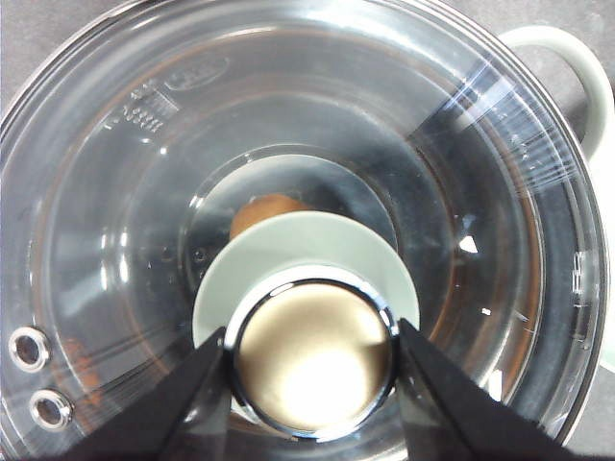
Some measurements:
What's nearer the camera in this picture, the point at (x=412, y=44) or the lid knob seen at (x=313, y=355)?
The lid knob seen at (x=313, y=355)
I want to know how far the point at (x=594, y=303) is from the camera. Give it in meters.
Approximately 0.179m
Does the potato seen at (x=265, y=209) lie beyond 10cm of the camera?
Yes
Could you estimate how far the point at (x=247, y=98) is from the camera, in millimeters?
Approximately 225mm
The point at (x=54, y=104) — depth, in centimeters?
Approximately 15.4cm
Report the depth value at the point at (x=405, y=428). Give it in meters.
Approximately 0.100m
